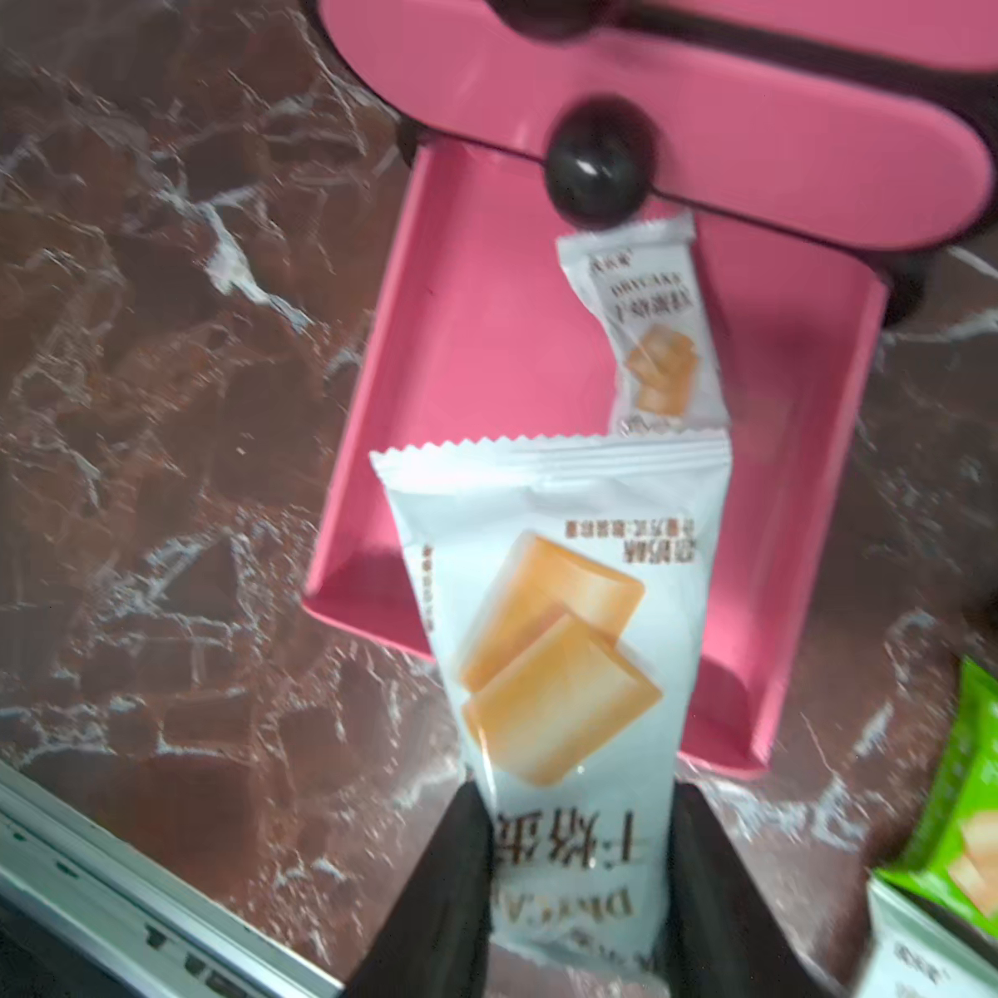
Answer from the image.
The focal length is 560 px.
(1) open gripper how much for the black knob seen at (602, 143)?
(A) 0.03 m (B) 0.06 m
Solution: (A)
(2) I need to know which of the black knob seen at (602, 143) and the white packet seen at (558, 538) is farther from the camera.
(A) the black knob (B) the white packet
Solution: (A)
(3) If you stretched a string from the white packet seen at (558, 538) straight to the black knob seen at (602, 143), how long would it be?
(A) 0.15 m (B) 0.10 m (C) 0.21 m
Solution: (B)
